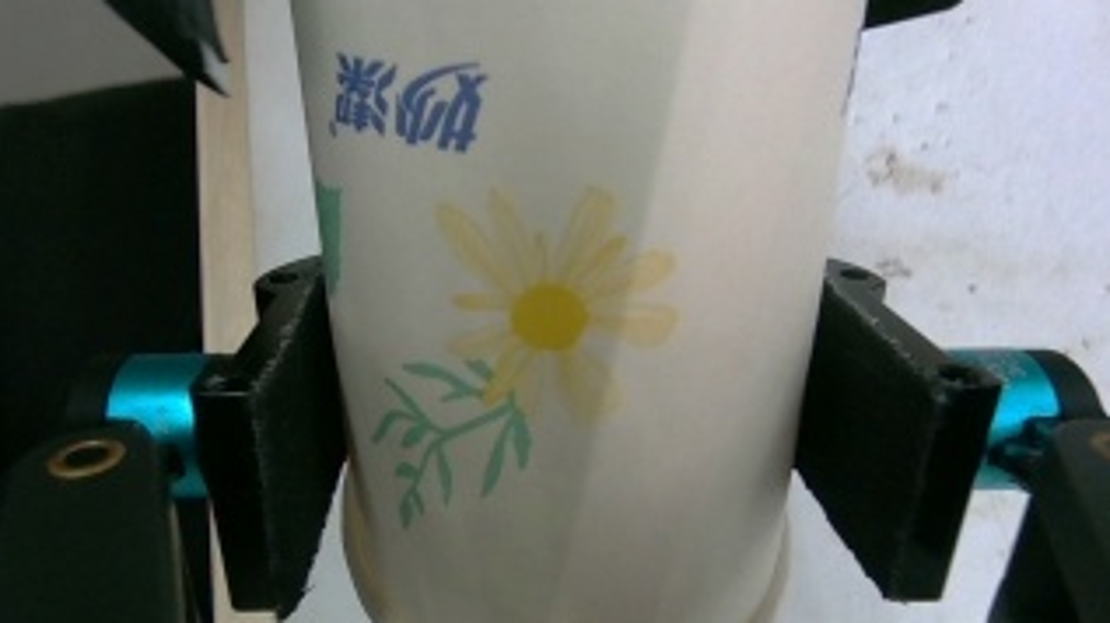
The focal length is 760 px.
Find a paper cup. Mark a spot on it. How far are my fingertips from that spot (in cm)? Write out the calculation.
Where the fingertips would meet: pixel (560, 393), depth ≈ 11.2 cm
Paper cup: pixel (576, 85), depth ≈ 6.6 cm
Forward = object depth - fingertip depth = 6.6 - 11.2 = -4.6 cm
Right of the fingertips ≈ -0.2 cm
Down from the fingertips ≈ -2.9 cm
Total distance = sqrt(forward^2 + right^2 + down^2) = sqrt((-4.6)^2 + (-0.2)^2 + (-2.9)^2) = 5.4 cm
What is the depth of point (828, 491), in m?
0.097
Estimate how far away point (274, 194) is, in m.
0.200
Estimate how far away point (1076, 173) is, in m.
0.213
